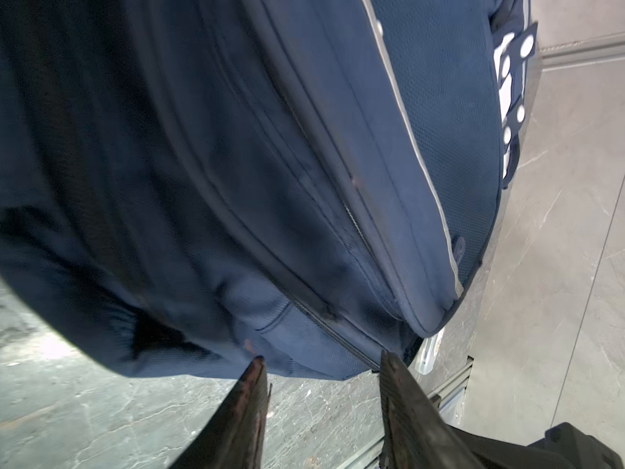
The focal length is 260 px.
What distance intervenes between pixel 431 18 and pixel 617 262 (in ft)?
2.32

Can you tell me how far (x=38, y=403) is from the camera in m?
0.14

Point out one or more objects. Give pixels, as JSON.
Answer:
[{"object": "bag", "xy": [236, 183]}]

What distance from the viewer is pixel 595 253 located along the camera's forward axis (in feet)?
1.75

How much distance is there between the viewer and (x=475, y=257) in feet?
0.73

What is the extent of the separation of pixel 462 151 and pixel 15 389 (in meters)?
0.28

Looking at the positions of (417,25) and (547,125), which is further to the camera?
(547,125)

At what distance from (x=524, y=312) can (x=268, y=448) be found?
672mm

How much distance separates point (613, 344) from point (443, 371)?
0.34m

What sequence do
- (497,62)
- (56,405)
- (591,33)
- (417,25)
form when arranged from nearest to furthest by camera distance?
(417,25), (56,405), (497,62), (591,33)

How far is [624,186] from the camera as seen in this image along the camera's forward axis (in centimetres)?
50.2

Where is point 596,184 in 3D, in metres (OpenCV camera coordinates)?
(0.618, -0.102, 0.532)

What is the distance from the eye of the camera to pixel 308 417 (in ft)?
0.94

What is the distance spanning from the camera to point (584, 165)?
544 mm

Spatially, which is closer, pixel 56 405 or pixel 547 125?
pixel 56 405

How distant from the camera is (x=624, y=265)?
1.650ft

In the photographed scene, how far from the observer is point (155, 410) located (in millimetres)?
180

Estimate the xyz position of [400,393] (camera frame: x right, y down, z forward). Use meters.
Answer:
(0.024, 0.040, 0.072)
